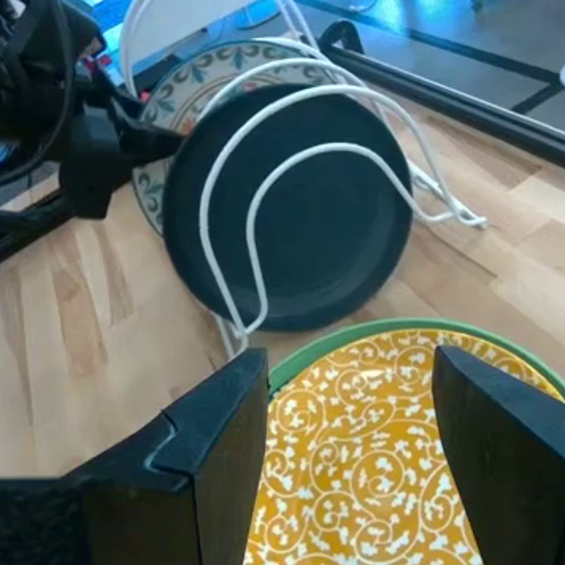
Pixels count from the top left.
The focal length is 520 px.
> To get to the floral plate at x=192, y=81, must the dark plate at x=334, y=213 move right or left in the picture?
Left.
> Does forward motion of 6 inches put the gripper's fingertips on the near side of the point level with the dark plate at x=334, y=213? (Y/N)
Y.
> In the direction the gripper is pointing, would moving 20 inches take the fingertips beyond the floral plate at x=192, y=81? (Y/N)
Y.
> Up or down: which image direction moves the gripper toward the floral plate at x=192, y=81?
Up.
